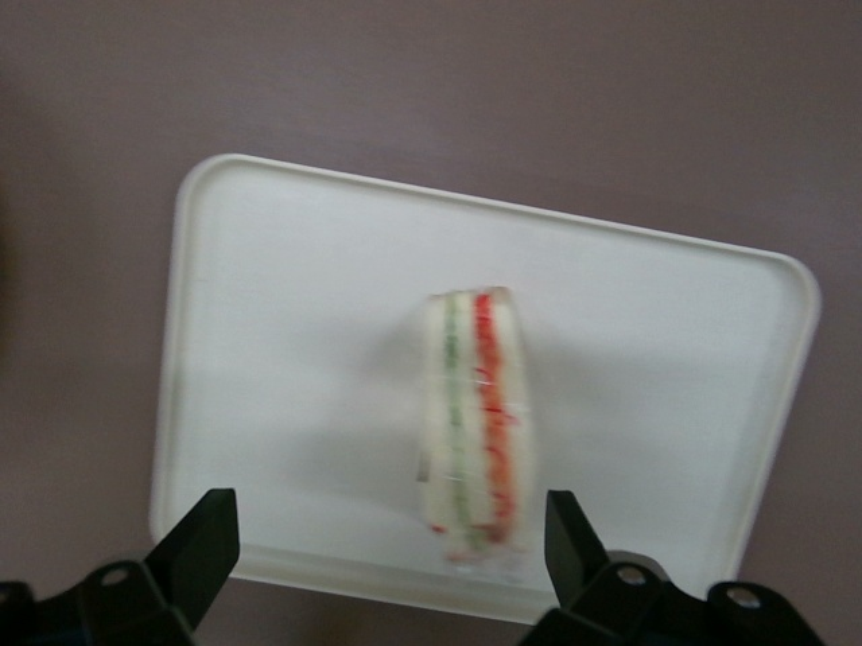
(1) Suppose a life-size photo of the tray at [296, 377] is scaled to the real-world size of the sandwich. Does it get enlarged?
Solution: no
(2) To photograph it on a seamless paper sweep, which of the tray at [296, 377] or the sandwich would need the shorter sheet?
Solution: the sandwich
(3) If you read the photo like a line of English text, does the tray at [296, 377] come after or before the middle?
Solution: before
